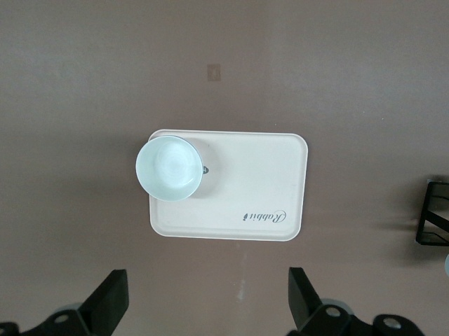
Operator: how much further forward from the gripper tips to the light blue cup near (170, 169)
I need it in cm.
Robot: about 36.3 centimeters
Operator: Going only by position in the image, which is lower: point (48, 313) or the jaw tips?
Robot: point (48, 313)
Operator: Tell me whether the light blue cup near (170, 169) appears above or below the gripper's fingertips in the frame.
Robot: above
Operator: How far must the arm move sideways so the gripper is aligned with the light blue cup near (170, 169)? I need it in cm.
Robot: 9.8 centimeters to the left
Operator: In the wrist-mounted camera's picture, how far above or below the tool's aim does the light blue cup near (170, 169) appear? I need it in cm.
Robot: 3.3 centimeters up
